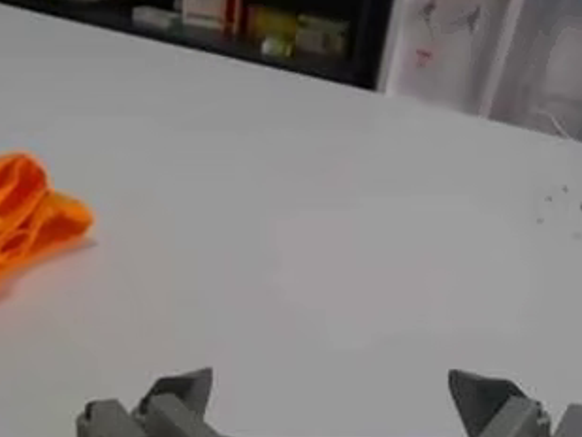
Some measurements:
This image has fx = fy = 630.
The distance from the camera to pixel (272, 87) comes out to 66.7 cm.
The actual distance between pixel (272, 87) and pixel (283, 341) is close to 37.9 cm.
The estimated distance from pixel (266, 144) to pixel (501, 145) is 24.0 cm.
Looking through the camera, pixel (266, 144) is about 55.4 cm away.
The distance between the lens and pixel (19, 432) is 27.9 cm.
